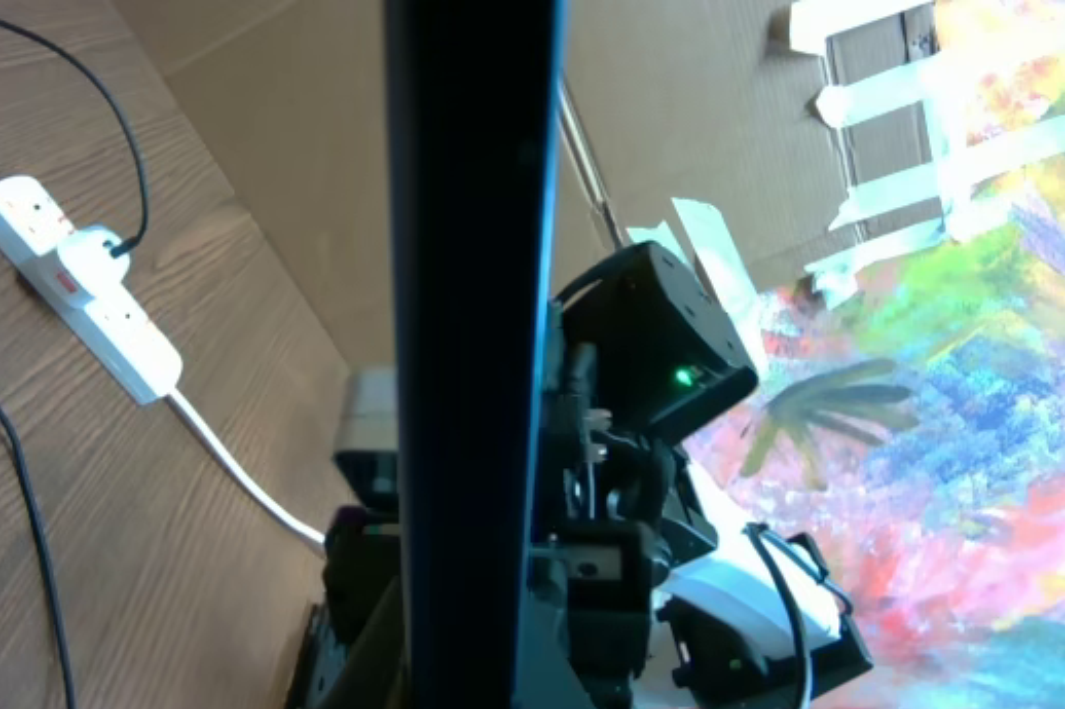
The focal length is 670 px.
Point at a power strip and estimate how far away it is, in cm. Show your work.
Location: (60, 255)
Opposite edges: (56, 310), (113, 259)
Span in pixels = sqrt((113 - 56)**2 + (310 - 259)**2) = 76 px
Real span ~ 6.1 cm
Depth = focal length * real span / span in pixels = 670 * 6.1 / 76 = 53.8 cm
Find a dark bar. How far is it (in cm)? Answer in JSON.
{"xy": [471, 50], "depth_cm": 4.3}
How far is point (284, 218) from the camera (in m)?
0.905
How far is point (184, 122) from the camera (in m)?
0.831
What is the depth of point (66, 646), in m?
0.438
